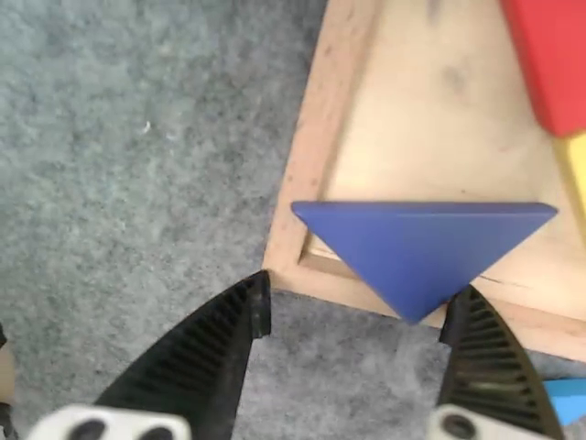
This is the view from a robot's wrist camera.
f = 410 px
How far off is the wooden tray located at (317, 155) from whoever took this picture in m? Just the number. -> 0.102
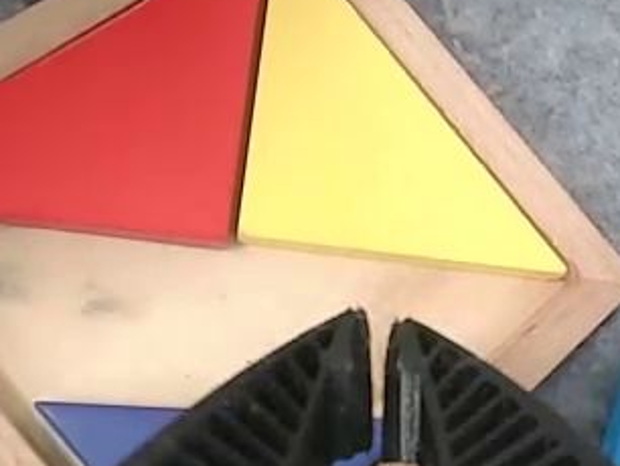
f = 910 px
How far off is the square wooden tray located at (116, 308) from whoever took this picture in m? Just the number. -> 0.181
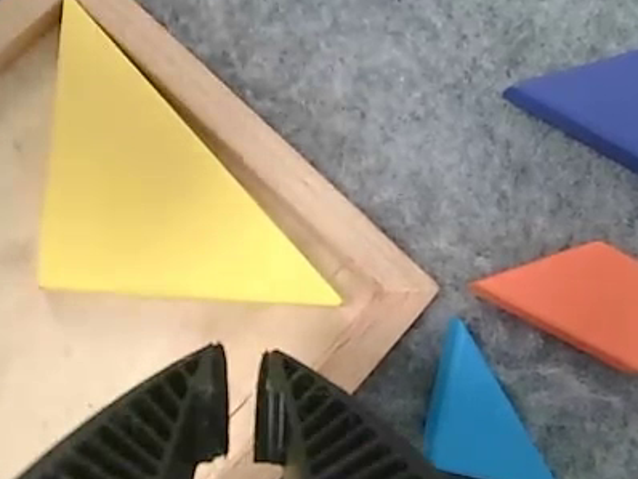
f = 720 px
How far off is the yellow triangle located at (149, 191) from whoever took this picture in m? Just the number. -> 0.163
